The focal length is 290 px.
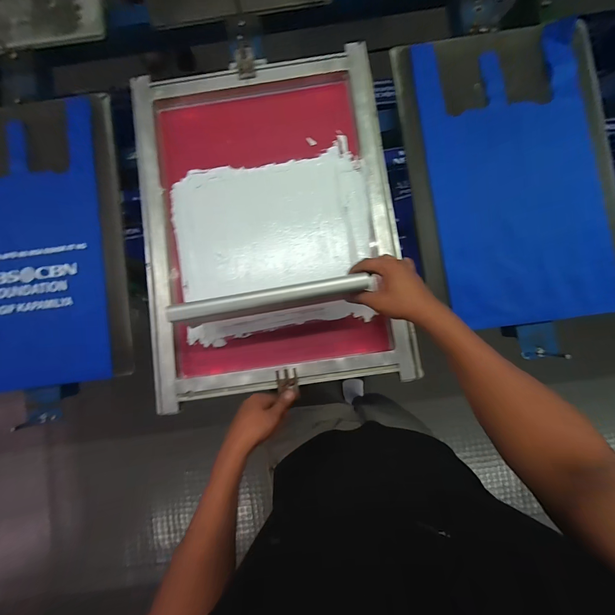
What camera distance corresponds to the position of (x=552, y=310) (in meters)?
0.566

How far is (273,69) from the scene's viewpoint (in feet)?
1.908

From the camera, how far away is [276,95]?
0.597m

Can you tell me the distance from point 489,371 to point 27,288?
0.851 meters

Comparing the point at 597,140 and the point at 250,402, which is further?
the point at 597,140

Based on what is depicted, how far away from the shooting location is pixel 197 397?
0.523 meters

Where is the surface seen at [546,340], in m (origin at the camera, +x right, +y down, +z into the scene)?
(0.480, 0.066, 0.578)

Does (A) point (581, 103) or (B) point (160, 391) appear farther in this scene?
(A) point (581, 103)

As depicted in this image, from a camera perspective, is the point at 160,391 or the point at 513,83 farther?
the point at 513,83

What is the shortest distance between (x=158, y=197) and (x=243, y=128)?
0.742 feet

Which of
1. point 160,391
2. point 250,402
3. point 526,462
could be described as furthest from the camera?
point 160,391

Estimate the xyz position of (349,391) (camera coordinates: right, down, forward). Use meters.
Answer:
(0.189, 0.377, 1.287)

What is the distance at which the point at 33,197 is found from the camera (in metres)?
0.600

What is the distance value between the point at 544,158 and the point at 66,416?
2.119m

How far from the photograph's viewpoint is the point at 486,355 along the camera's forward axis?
14.06 inches

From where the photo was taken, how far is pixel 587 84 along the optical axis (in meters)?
0.590

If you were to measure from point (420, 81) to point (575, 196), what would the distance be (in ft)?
1.254

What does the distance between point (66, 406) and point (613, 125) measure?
2.845 metres

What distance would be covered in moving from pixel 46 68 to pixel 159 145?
36.5 cm

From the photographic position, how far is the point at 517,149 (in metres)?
0.575

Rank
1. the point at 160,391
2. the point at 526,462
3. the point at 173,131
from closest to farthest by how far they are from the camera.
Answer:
the point at 526,462
the point at 160,391
the point at 173,131

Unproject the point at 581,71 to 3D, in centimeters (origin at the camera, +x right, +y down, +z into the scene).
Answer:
(56.2, -48.3, 59.0)

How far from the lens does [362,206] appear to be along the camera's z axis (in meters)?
0.570
